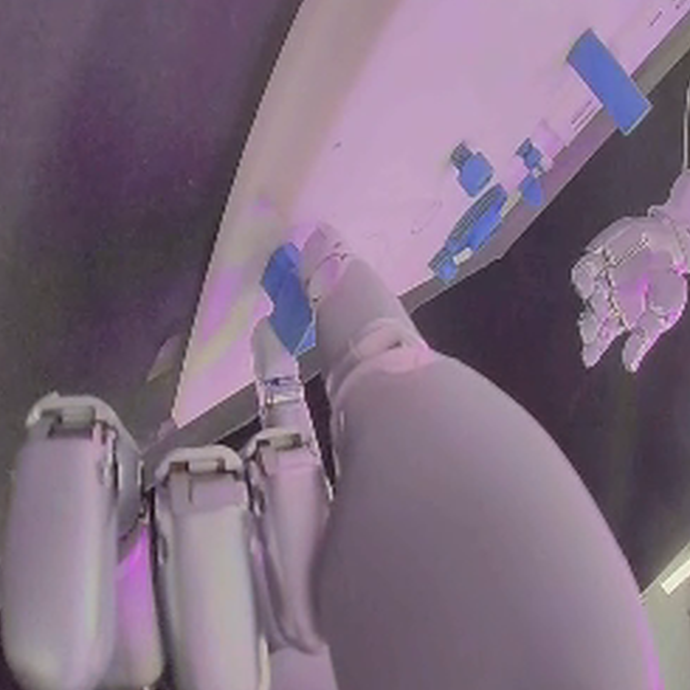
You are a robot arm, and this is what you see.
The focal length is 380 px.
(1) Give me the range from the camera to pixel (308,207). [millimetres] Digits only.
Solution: 104
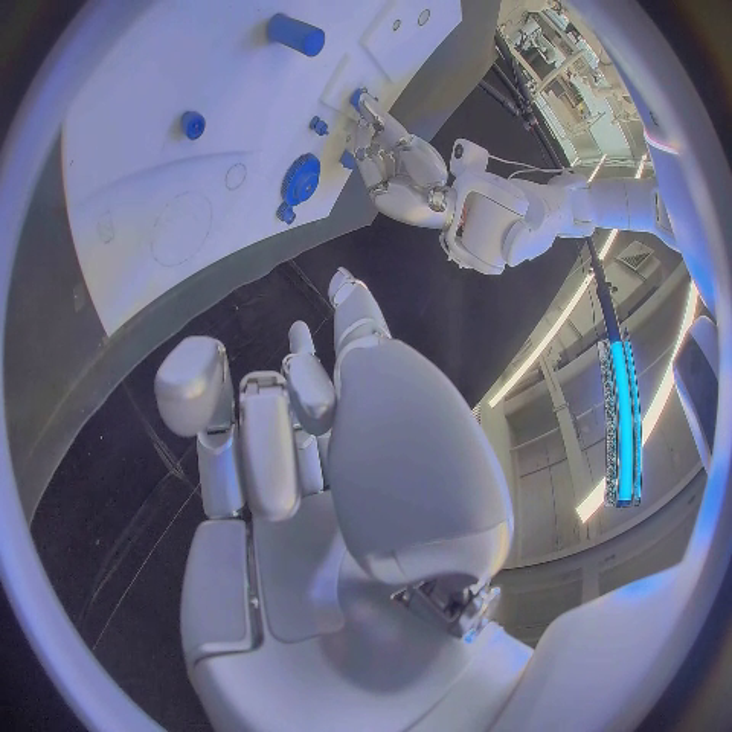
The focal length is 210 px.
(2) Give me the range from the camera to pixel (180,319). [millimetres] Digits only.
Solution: 200
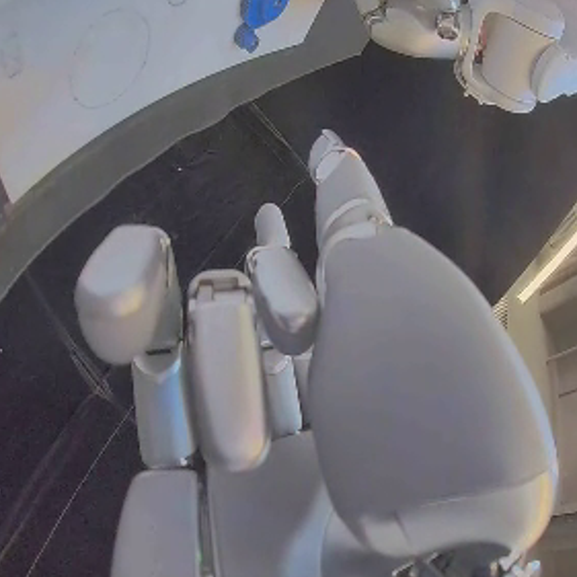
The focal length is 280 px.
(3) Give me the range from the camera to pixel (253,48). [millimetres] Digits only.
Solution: 244
